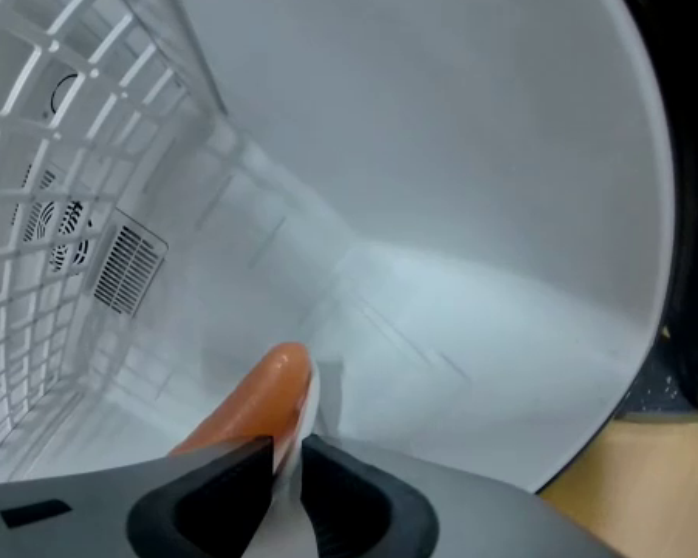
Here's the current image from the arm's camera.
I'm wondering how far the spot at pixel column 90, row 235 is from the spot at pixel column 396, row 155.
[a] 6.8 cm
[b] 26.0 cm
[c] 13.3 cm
b
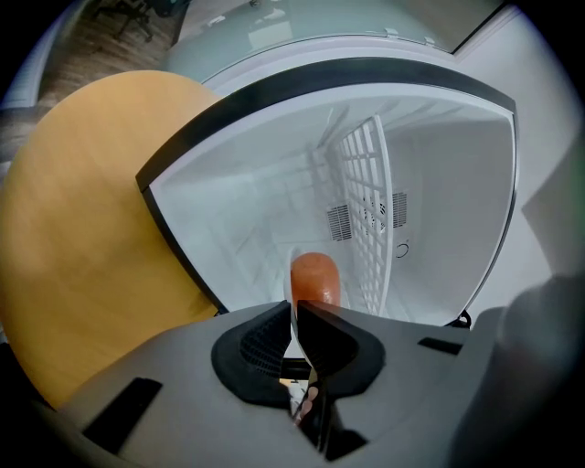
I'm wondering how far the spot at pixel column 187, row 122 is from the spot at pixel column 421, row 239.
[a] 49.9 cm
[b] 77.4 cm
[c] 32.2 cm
a
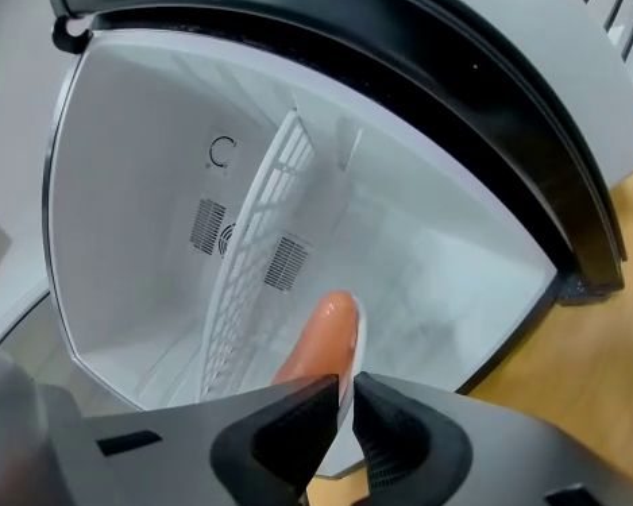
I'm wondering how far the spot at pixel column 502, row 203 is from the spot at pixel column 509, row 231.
2.1 cm
